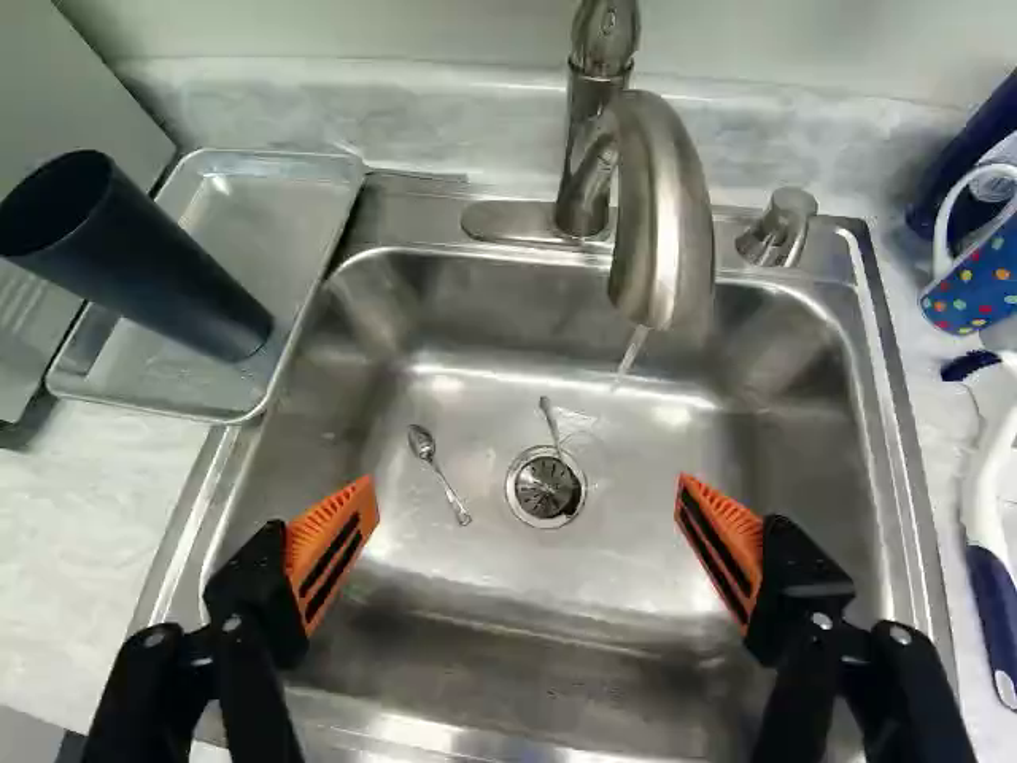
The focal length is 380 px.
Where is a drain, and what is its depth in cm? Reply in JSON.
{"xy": [545, 485], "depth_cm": 53.1}
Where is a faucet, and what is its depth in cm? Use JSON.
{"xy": [626, 131], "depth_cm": 19.0}
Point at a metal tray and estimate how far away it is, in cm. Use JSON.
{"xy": [266, 210], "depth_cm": 44.3}
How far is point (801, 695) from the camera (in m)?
0.09
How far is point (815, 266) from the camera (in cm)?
39.2
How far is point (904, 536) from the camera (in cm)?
29.8
